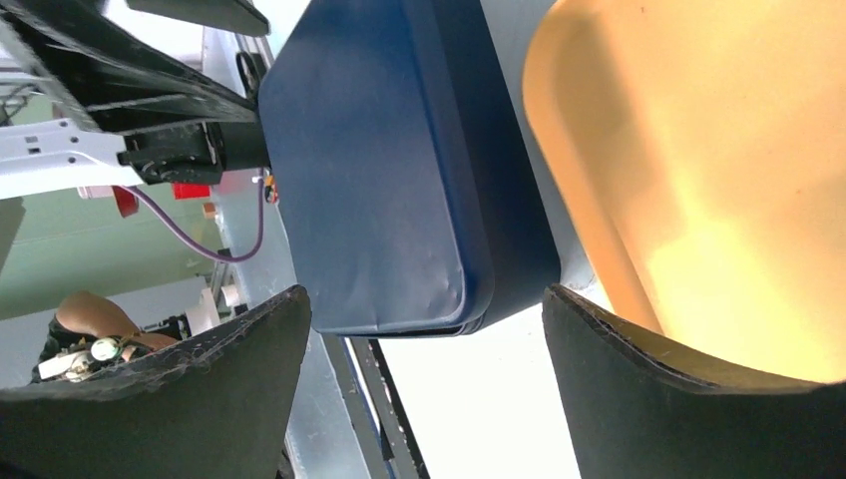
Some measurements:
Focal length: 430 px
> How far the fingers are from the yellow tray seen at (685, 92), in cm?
11.5 cm
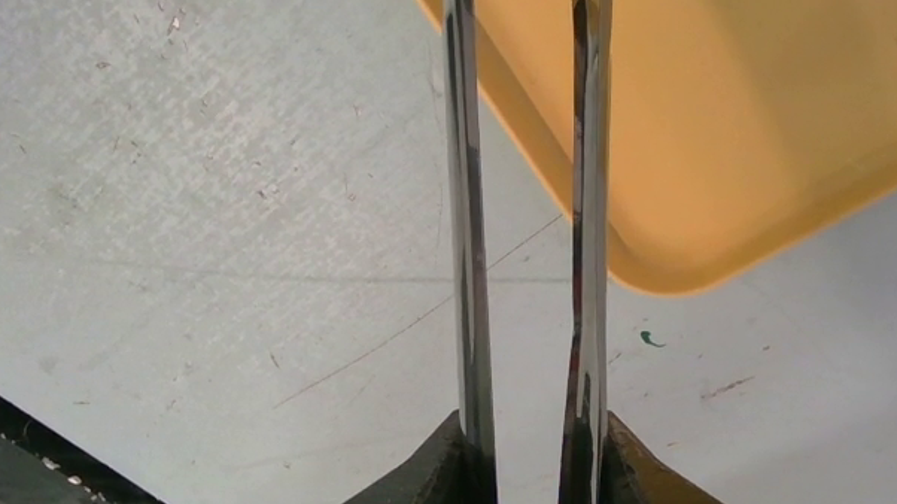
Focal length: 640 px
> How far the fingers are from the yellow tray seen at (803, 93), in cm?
15.1 cm
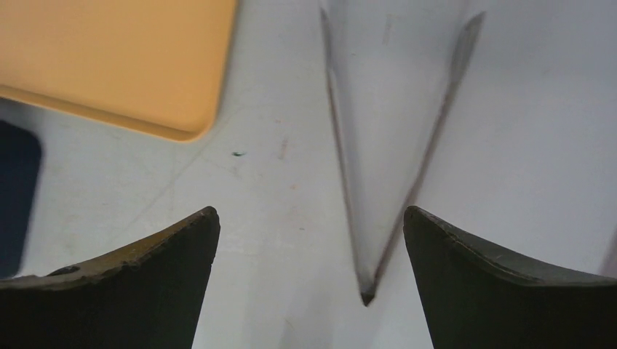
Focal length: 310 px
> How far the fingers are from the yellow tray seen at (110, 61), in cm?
28.3 cm
